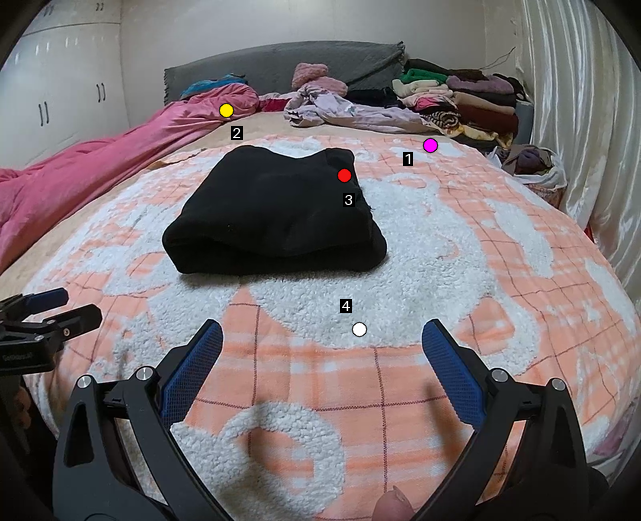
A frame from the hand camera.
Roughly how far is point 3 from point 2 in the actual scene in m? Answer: 1.387 meters
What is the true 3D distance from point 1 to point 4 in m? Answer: 0.650 meters
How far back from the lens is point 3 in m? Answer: 0.232 meters
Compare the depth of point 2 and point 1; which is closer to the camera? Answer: point 1
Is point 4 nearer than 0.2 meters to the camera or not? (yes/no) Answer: yes
